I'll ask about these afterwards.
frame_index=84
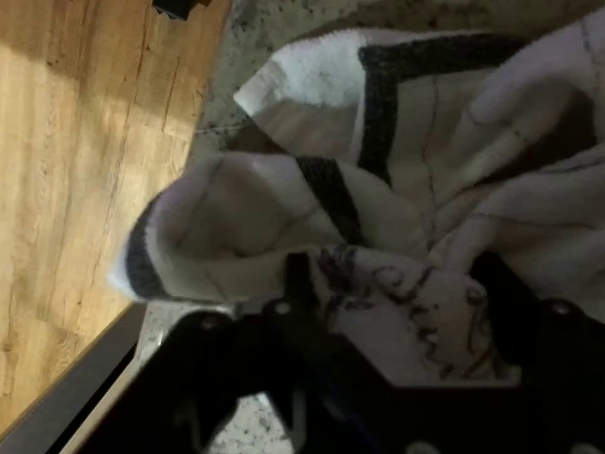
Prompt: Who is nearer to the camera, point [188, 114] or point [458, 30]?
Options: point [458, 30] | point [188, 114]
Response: point [458, 30]

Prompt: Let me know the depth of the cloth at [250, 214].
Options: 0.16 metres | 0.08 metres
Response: 0.16 metres

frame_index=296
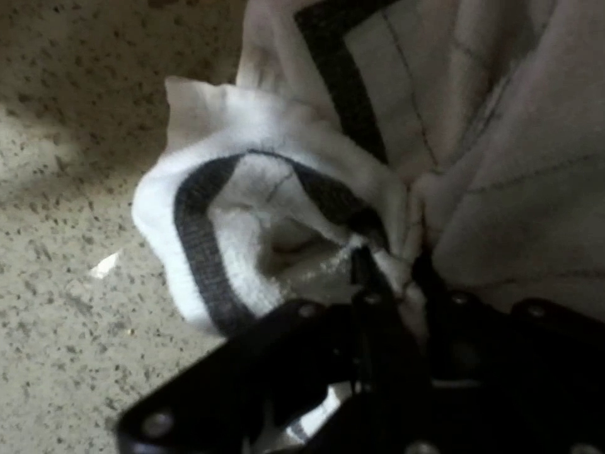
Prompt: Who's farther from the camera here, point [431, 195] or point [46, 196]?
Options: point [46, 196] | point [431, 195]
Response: point [46, 196]

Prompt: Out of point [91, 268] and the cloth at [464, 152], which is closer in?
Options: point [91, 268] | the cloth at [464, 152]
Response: the cloth at [464, 152]

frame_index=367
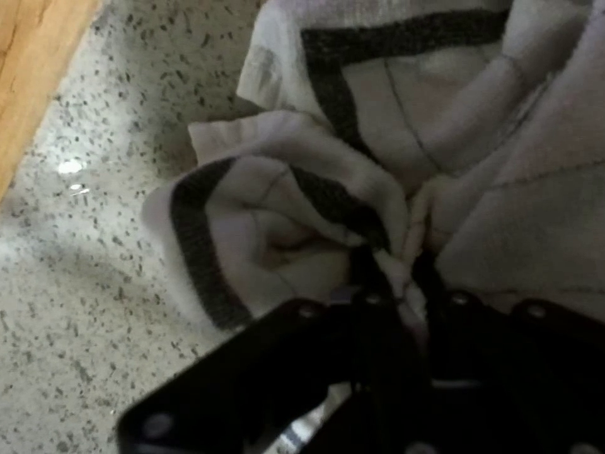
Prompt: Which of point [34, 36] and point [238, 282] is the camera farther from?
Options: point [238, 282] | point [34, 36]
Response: point [34, 36]

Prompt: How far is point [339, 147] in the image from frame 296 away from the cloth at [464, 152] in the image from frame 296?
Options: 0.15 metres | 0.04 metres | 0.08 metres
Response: 0.04 metres

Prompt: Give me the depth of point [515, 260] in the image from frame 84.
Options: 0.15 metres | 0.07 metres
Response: 0.15 metres

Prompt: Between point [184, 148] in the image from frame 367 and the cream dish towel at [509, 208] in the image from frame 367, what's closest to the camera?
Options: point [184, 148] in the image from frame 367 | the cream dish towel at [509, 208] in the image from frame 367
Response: the cream dish towel at [509, 208] in the image from frame 367

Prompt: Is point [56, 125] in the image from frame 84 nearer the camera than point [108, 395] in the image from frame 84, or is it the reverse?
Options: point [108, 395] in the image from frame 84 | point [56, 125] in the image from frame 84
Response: point [108, 395] in the image from frame 84

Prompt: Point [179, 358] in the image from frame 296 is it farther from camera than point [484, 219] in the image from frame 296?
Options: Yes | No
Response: Yes

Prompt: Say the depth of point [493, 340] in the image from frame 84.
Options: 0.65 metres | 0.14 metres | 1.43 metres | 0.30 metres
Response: 0.14 metres

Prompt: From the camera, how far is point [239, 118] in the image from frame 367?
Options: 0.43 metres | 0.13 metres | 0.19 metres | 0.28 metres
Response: 0.19 metres

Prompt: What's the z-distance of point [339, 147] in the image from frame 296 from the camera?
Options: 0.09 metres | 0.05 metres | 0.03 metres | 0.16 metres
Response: 0.16 metres

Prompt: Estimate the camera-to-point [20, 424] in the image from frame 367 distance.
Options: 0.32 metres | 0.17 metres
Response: 0.32 metres

